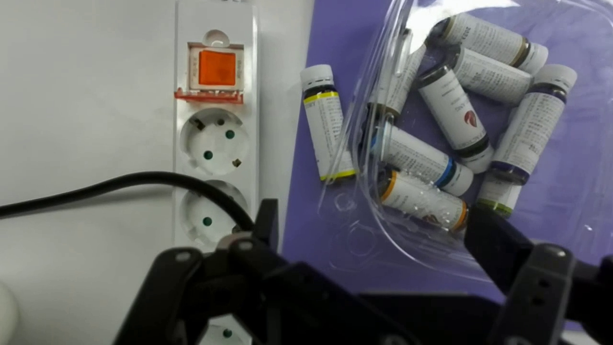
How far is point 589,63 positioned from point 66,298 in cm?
41.5

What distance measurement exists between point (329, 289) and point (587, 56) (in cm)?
30.2

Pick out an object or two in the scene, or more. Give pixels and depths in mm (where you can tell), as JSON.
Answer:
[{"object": "black cable", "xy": [133, 178]}, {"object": "long white plastic power strip", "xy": [216, 144], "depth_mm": 224}, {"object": "orange switch", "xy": [217, 68], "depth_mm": 211}]

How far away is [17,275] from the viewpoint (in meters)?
0.23

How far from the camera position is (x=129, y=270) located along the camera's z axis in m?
0.24

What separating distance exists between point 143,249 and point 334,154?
0.476ft

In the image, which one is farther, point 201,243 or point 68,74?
point 68,74

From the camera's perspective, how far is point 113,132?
239mm

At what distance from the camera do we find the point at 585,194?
0.879 feet

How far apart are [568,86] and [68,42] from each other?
328 mm

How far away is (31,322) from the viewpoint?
23.4 centimetres

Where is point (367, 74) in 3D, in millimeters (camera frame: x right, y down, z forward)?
(42, -72, 253)

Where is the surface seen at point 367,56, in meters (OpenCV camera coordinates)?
(0.042, -0.086, 0.255)

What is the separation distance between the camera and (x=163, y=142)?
242 mm

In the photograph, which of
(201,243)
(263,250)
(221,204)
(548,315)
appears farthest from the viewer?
(201,243)

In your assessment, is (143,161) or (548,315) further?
(143,161)

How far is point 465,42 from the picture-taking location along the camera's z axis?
24.2 centimetres

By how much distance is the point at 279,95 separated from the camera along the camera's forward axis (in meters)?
0.25
